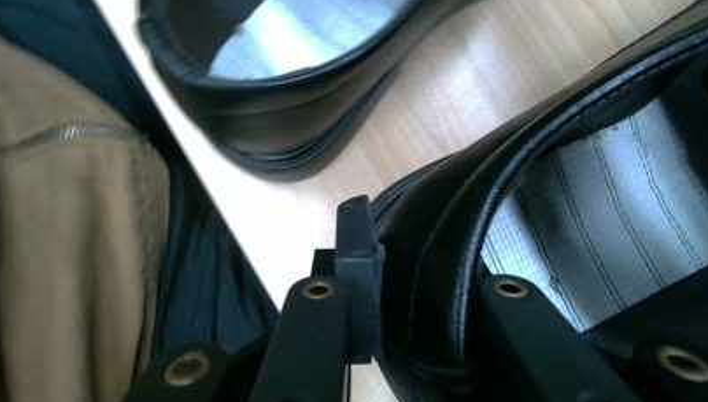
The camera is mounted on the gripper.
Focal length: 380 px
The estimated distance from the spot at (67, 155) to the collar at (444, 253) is 25.7 centimetres.
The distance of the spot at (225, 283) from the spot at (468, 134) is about 19.4 centimetres.
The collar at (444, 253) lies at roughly 7.5 centimetres from the camera.
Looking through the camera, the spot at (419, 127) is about 20.1 centimetres away.
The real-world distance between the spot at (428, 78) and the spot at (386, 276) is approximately 14.2 centimetres.
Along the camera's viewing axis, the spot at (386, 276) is 9.2 centimetres out.
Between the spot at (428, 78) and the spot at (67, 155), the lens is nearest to the spot at (428, 78).
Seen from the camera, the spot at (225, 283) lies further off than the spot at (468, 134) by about 7.3 centimetres.
